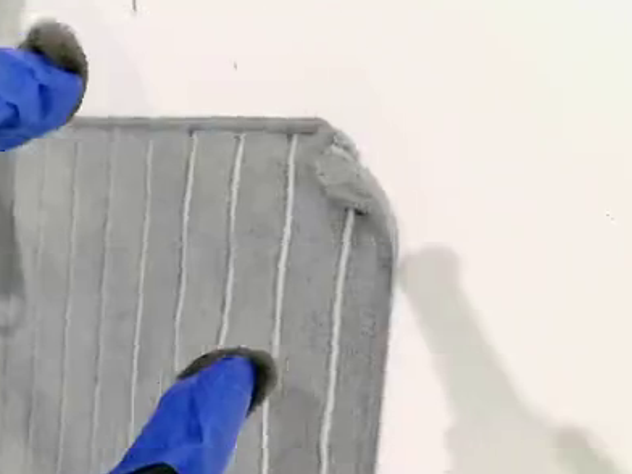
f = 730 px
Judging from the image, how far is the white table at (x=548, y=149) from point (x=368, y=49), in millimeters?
That's roughly 59 mm.
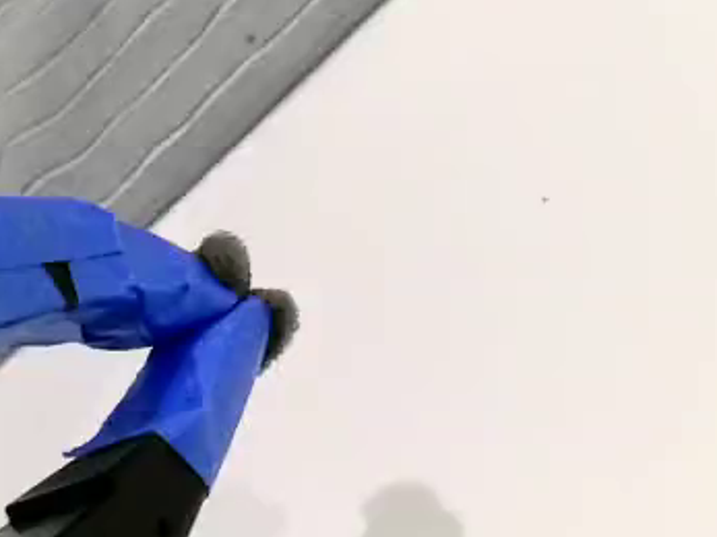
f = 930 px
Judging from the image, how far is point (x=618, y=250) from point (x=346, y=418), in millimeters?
That's roughly 70 mm.
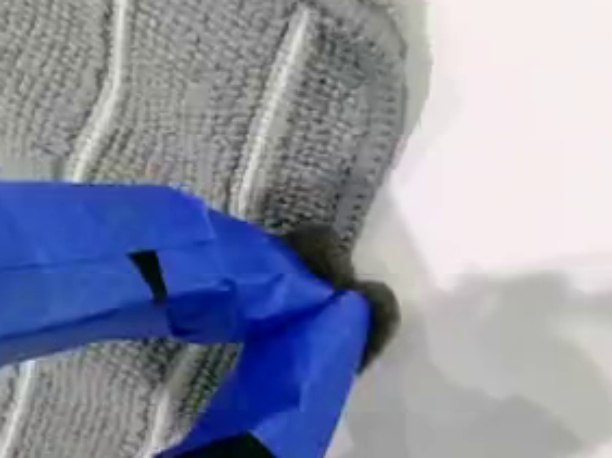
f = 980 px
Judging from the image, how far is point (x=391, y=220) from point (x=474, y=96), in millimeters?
That's roughly 24 mm.
